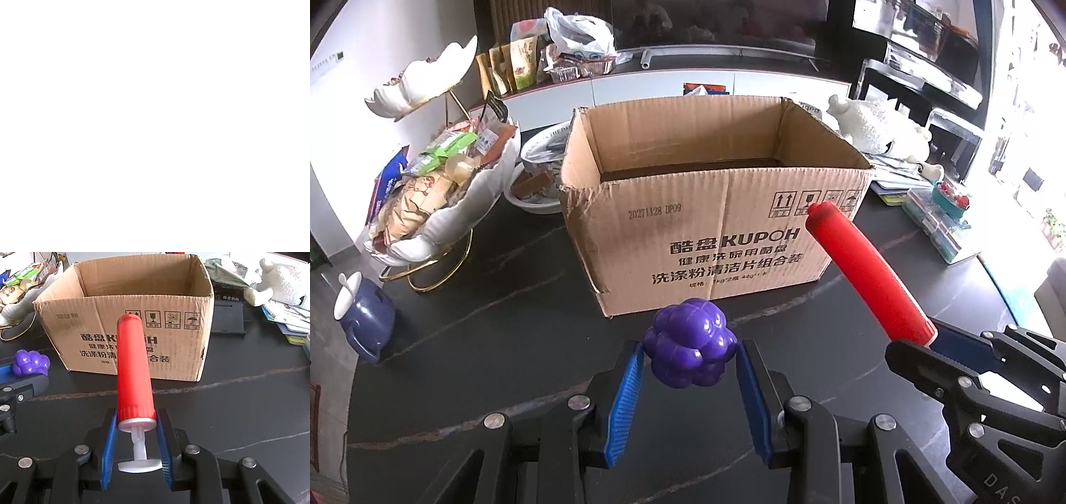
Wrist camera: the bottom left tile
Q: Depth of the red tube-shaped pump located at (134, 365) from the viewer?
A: 13.1 centimetres
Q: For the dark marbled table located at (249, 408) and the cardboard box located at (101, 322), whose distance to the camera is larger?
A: The dark marbled table
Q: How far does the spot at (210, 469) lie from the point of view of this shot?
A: 6.7 centimetres
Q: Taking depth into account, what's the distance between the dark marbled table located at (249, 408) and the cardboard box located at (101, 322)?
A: 24.2 centimetres
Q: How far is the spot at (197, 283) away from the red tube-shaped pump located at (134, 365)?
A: 19.4 centimetres
